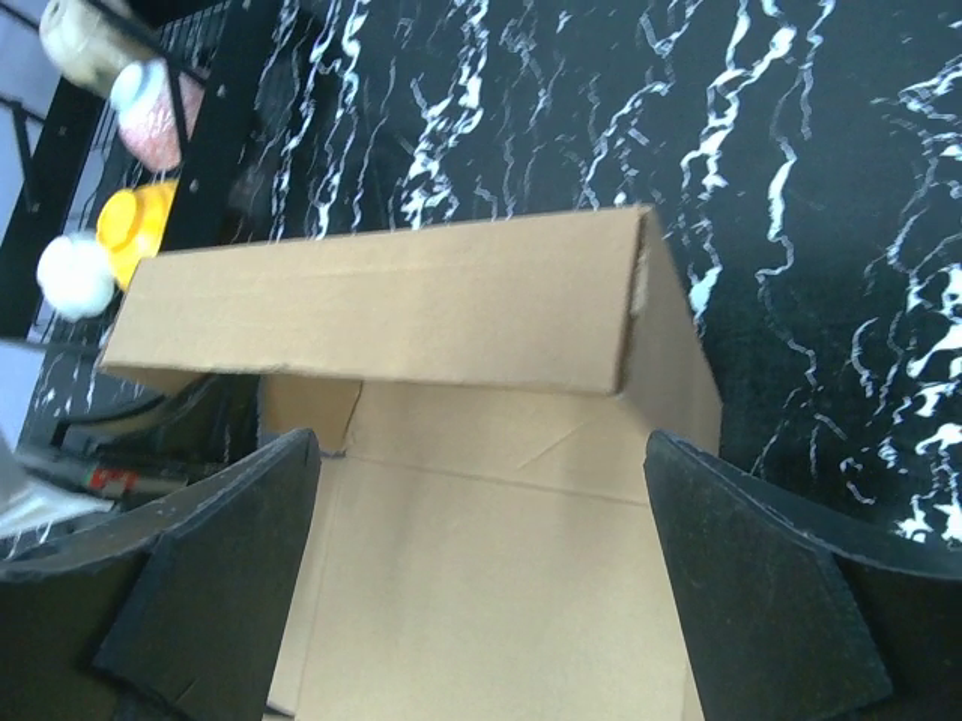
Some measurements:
distance camera the cardboard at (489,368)
A rough figure will do. Spell it out.

eighteen centimetres

